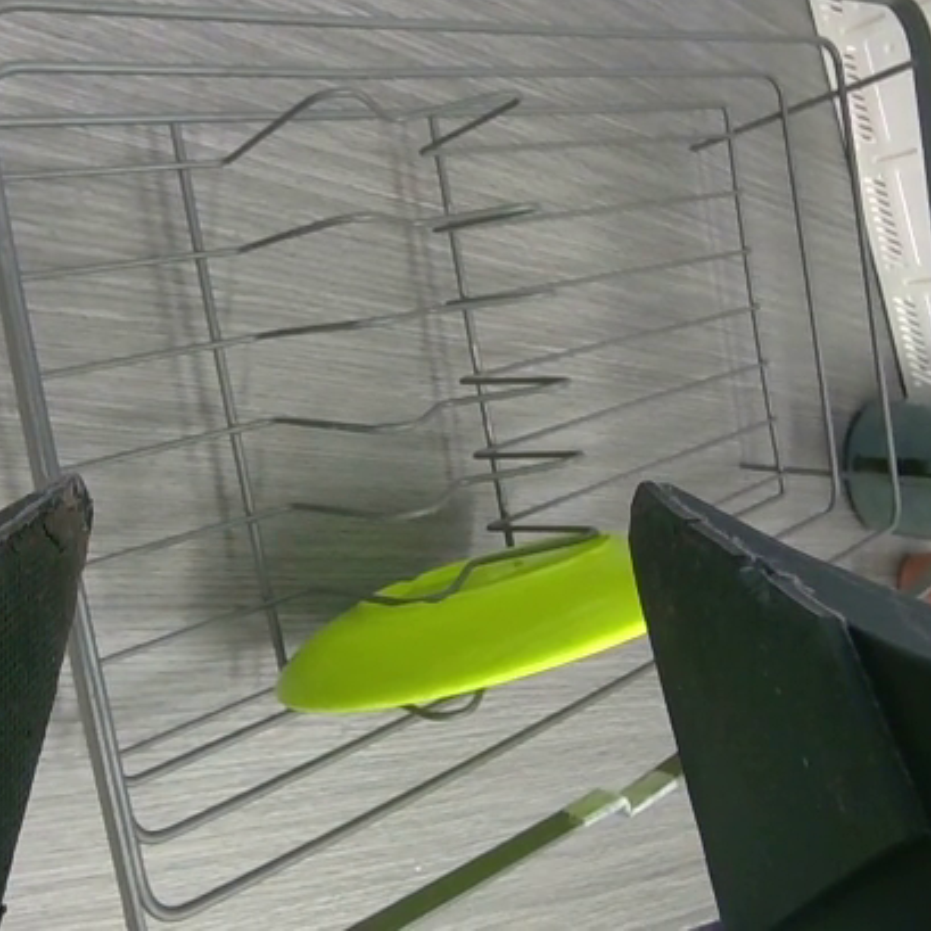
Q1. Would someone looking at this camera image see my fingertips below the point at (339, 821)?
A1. no

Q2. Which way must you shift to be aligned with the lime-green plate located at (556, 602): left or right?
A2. right

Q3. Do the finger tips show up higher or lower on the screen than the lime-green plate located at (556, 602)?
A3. higher

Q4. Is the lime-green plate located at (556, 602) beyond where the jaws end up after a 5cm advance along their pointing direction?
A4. no

